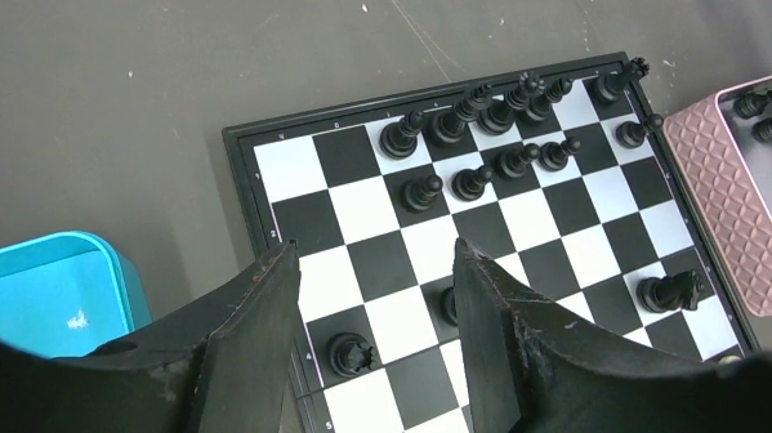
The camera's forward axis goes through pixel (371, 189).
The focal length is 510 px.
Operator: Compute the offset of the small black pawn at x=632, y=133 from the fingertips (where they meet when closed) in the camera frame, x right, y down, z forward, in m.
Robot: 0.189, -0.060, 0.215
